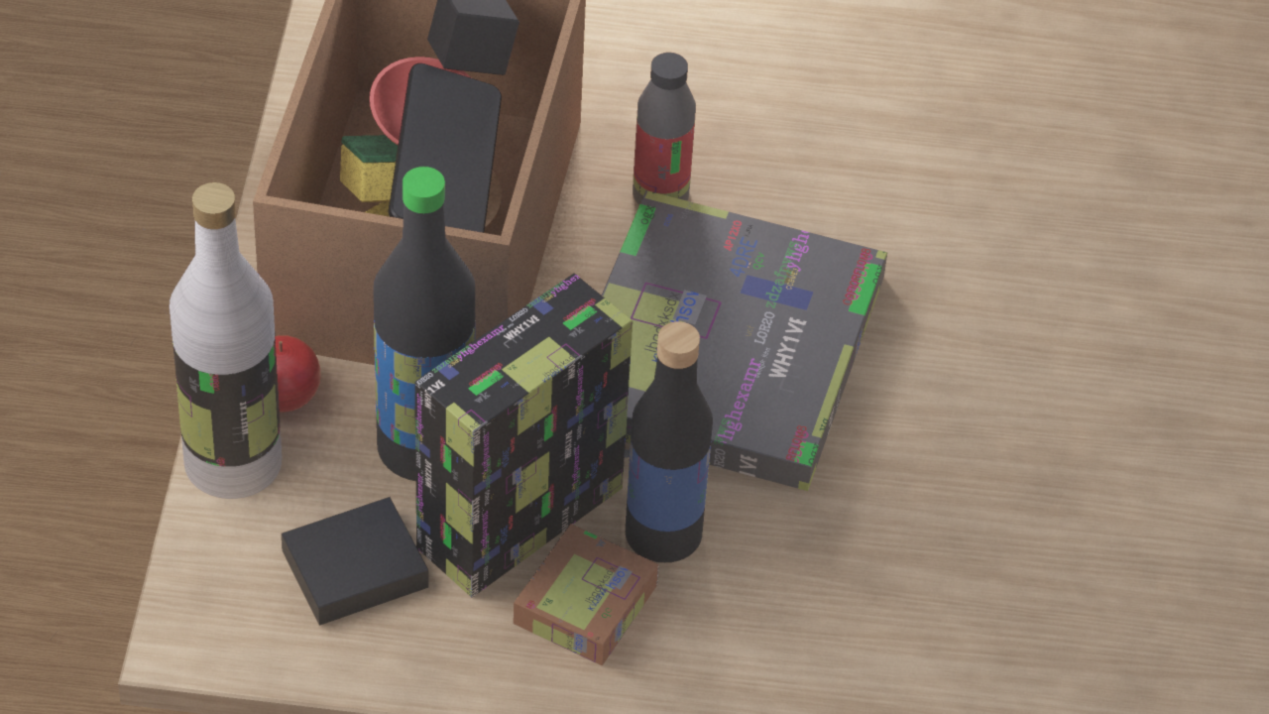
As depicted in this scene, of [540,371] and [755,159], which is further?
[755,159]

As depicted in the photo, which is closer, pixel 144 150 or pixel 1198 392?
pixel 1198 392

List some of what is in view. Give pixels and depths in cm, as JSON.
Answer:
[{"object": "bottle", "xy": [664, 131], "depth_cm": 284.7}]

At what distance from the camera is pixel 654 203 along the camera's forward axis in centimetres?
288.6

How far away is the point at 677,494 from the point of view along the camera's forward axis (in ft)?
8.610

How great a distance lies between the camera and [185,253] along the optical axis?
379.8 centimetres

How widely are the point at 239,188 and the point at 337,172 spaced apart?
0.948 metres

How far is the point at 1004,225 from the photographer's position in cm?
292.9

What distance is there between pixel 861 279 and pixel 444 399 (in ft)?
1.511

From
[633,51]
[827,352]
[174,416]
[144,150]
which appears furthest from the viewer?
[144,150]

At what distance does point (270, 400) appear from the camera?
8.699ft

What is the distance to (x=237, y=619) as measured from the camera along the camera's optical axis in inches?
103.87

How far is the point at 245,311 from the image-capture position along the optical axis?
2566 mm

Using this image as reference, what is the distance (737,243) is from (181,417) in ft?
1.604

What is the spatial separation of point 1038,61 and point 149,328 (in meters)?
1.120

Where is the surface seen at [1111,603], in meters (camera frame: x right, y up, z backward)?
(0.364, -0.188, -2.682)

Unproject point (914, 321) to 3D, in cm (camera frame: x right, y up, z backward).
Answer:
(22.8, 2.9, -285.7)

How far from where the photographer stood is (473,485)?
2554 millimetres
